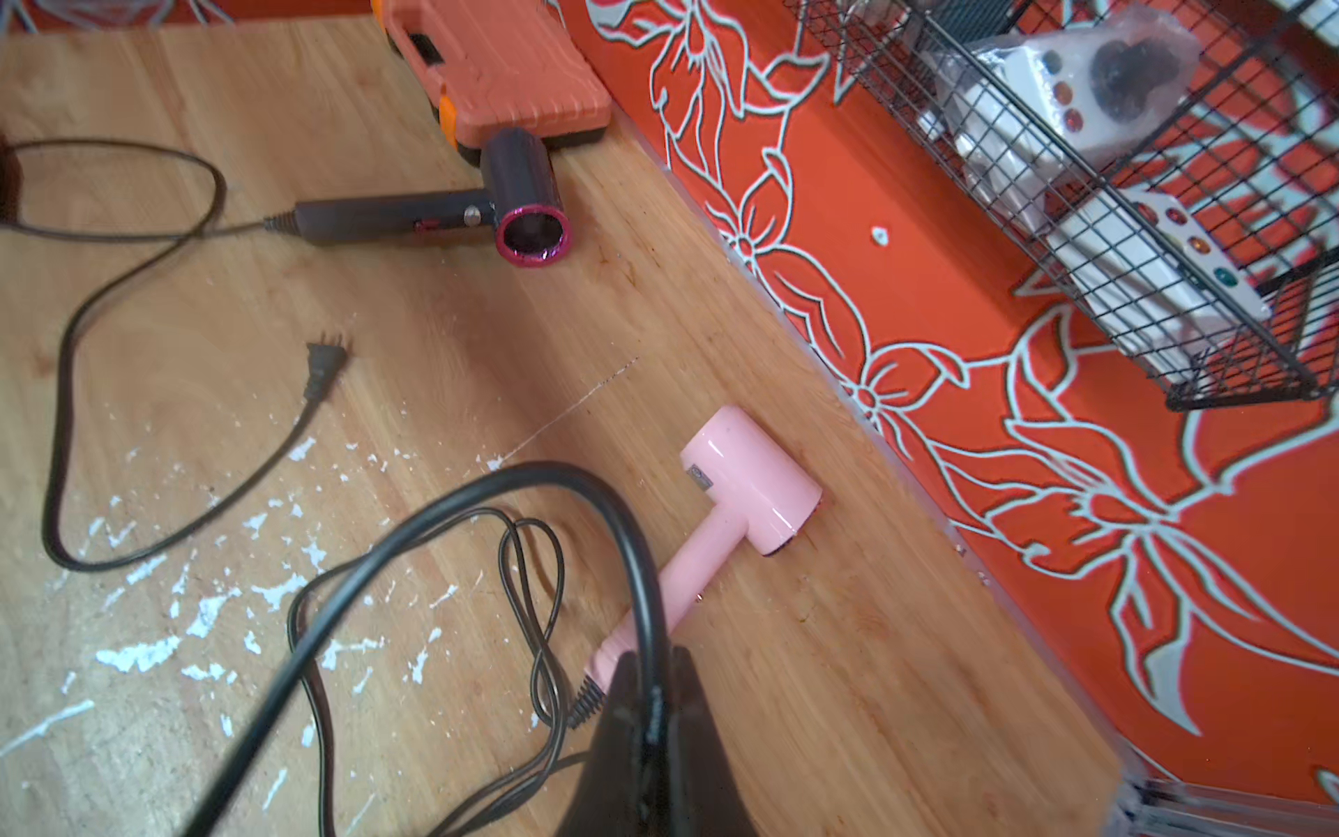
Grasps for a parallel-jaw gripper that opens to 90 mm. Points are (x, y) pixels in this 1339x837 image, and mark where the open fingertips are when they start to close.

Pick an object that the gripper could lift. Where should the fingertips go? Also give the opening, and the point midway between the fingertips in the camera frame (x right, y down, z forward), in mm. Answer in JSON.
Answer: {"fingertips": [[287, 361], [357, 378]], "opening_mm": 54, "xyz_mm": [-273, -29, 385]}

